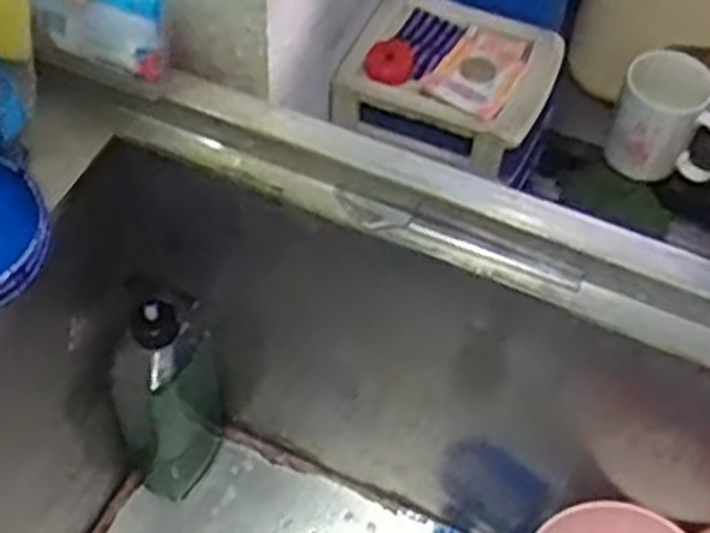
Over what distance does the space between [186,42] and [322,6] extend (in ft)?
0.35

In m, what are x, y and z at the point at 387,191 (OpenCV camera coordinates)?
(0.021, -0.047, 0.629)

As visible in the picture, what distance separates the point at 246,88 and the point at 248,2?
0.08 meters

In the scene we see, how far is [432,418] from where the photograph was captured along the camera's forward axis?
39.46 inches

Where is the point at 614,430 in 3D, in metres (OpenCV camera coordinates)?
(0.190, 0.121, 0.701)

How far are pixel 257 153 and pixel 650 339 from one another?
0.934 ft

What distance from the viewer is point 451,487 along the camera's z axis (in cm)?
94.0

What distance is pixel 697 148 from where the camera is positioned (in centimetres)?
97.3

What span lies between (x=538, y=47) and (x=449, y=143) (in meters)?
0.12

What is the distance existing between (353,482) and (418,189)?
42.9 centimetres

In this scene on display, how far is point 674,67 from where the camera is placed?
0.94 m

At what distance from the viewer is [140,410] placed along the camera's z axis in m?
0.80

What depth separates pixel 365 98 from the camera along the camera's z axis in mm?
819

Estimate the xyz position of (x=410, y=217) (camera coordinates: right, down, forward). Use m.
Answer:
(0.036, -0.030, 0.628)

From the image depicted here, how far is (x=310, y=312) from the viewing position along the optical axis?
3.291 ft

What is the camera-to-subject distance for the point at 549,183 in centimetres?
97.3

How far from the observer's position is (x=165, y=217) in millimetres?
703

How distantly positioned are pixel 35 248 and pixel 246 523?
43.9cm
